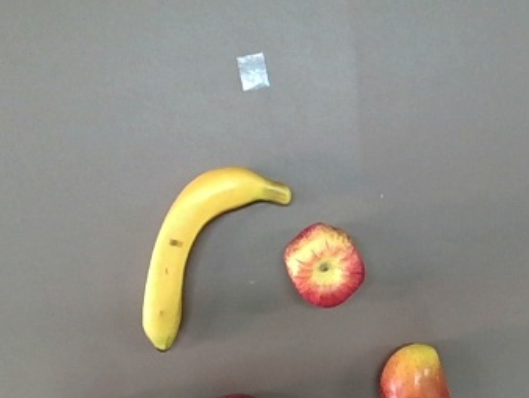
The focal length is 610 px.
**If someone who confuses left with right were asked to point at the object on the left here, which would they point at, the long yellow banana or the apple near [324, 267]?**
the apple

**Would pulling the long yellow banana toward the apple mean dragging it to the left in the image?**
no

